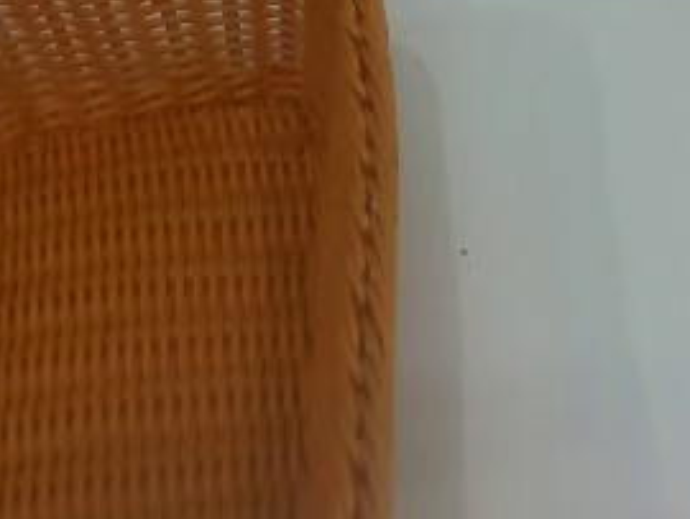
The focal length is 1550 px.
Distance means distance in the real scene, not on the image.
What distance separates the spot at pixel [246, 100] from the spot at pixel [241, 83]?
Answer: 0.007 m.
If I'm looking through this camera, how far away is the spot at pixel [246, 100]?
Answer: 0.551 m.
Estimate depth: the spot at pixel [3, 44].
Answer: 0.541 m.
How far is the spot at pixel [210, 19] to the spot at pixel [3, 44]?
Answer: 0.071 m.
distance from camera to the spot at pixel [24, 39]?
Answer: 0.540 m.
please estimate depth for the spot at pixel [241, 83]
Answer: 0.550 m.
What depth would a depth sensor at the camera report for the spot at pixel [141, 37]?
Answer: 0.541 m.
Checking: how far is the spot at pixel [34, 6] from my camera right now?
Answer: 0.530 m.
